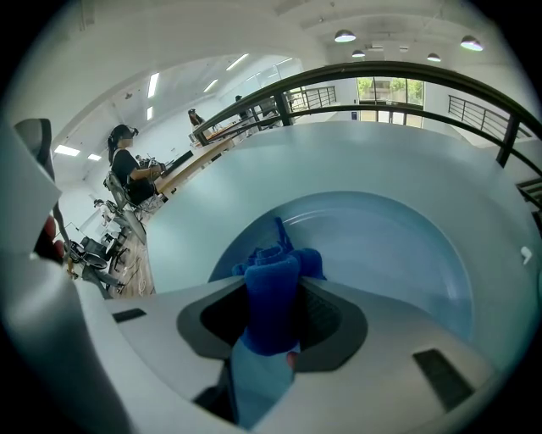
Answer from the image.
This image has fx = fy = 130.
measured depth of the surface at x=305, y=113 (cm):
69.3
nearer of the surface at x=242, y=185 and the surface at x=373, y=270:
surface at x=373, y=270
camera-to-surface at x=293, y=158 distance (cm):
31.7
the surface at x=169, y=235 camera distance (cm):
27.0
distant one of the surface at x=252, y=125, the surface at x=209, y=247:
surface at x=252, y=125
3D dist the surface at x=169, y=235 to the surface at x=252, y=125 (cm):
110.1
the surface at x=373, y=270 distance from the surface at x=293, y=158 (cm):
29.8
